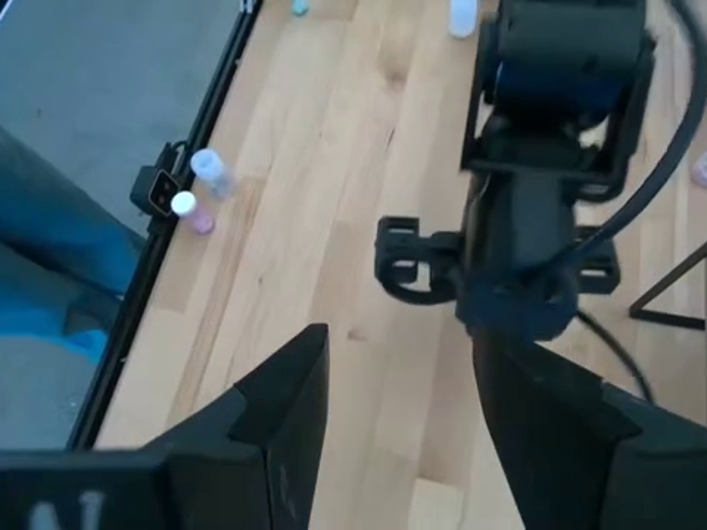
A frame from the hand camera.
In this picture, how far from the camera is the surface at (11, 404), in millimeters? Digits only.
1377
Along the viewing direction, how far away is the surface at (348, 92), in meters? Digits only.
0.615
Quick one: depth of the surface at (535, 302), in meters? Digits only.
0.228
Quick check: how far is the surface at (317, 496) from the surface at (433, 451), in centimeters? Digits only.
11.9
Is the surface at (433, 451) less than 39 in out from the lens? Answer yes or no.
yes
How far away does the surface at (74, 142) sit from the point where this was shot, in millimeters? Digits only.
1677
